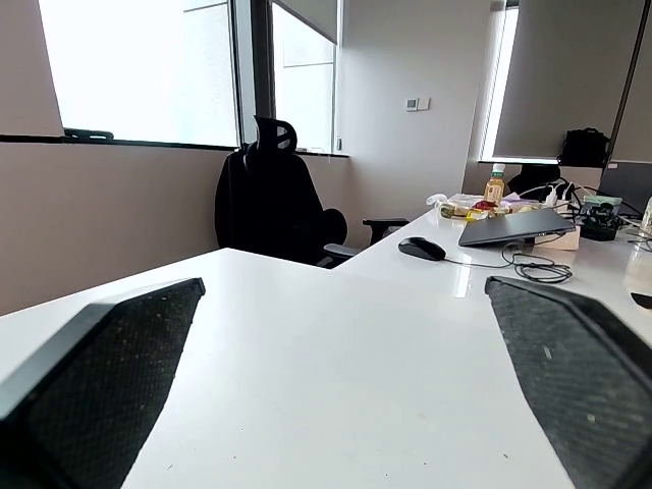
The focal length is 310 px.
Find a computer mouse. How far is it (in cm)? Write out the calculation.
Pixel: (421, 250)
Edges: (400, 242), (445, 254)
Size in the image = √((445 - 400)² + (254 - 242)²) = 47 px
Physical size ≈ 9.8 cm
Distance from the camera = focal length · physical size / size in the image = 310 · 9.8 / 47 = 64.6 cm
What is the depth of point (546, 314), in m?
0.069
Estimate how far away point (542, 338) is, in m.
0.070
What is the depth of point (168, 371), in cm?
7.8
